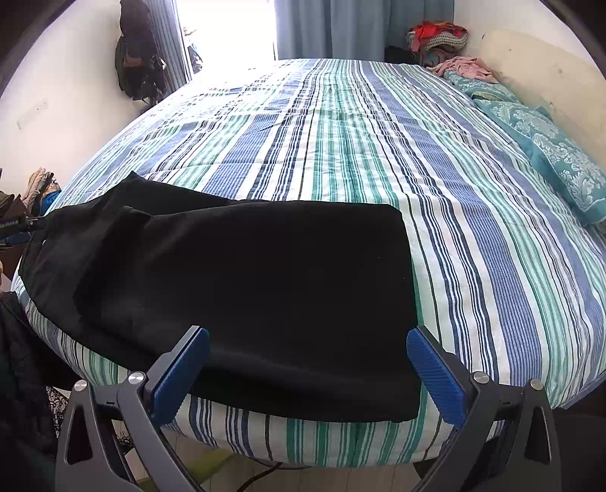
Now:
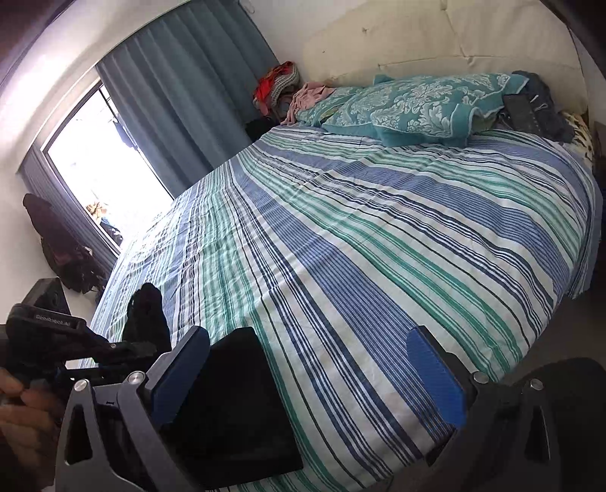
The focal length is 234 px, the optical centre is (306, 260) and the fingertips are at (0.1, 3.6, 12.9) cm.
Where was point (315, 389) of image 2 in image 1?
[453, 328]
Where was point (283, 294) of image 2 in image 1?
[432, 207]
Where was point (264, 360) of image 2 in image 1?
[409, 258]
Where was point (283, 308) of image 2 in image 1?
[431, 221]
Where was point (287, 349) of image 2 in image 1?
[432, 267]
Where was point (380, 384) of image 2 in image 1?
[502, 359]
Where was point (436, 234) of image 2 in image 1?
[558, 269]
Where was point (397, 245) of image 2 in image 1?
[534, 250]
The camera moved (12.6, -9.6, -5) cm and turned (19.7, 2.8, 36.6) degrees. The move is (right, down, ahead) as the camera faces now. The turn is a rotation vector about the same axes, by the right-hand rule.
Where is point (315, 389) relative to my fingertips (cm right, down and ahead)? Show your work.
Match in image 1: (453, 328)
Lens distortion: too large to triangulate
Estimated depth ≈ 19.6 cm
Right of the camera ≈ 0.8 cm
Down from the camera ≈ 12.2 cm
From the fingertips = (right, down, depth) - fingertips = (0.8, 12.2, 19.6) - (0.1, 3.6, 12.9) = (0.7, 8.6, 6.7) cm
Would closing now pinch that exact spot? no
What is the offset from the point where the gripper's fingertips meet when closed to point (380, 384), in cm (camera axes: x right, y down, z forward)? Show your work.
Match in image 1: (502, 359)
Lens distortion: too large to triangulate
Estimated depth ≈ 17.2 cm
Right of the camera ≈ 6.3 cm
Down from the camera ≈ 10.6 cm
From the fingertips = (right, down, depth) - fingertips = (6.3, 10.6, 17.2) - (0.1, 3.6, 12.9) = (6.2, 7.0, 4.3) cm
Would closing now pinch that exact spot? no
